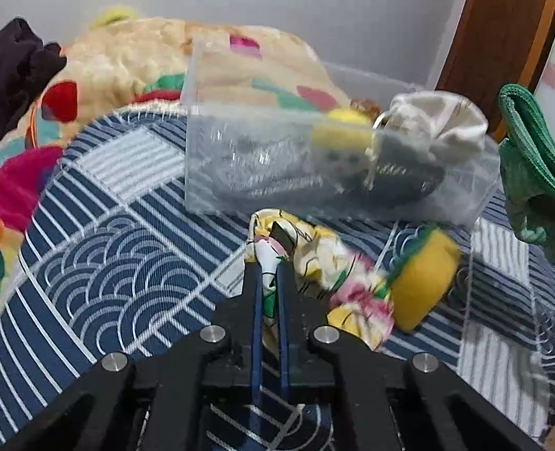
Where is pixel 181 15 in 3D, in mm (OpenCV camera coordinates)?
(-451, -971, 1203)

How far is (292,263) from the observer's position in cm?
12.7

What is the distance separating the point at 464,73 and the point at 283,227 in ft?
7.654

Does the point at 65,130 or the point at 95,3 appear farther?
the point at 95,3

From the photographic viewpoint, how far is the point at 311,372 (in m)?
0.075

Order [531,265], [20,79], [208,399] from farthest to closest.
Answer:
1. [20,79]
2. [531,265]
3. [208,399]

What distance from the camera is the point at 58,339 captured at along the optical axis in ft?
0.380

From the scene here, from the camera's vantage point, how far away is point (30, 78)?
1.452 ft

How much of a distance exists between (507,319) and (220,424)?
0.202 m

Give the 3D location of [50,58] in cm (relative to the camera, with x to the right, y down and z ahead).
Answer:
(-47.0, -33.1, 46.5)

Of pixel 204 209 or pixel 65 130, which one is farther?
pixel 65 130

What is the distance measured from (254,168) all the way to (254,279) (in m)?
0.080

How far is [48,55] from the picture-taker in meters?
0.461

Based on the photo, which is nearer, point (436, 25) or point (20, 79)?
point (20, 79)

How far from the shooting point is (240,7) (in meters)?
1.279

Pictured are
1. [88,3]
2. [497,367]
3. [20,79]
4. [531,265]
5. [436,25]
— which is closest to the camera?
[497,367]

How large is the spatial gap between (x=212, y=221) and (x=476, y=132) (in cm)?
19.4

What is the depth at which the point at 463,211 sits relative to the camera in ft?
0.815

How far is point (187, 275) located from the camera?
16.3cm

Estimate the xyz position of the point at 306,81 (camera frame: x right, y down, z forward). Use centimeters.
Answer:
(3.2, -15.2, 31.3)

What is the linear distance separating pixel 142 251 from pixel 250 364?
0.111m

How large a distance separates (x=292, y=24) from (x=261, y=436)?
5.755 ft

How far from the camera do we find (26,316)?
117 mm
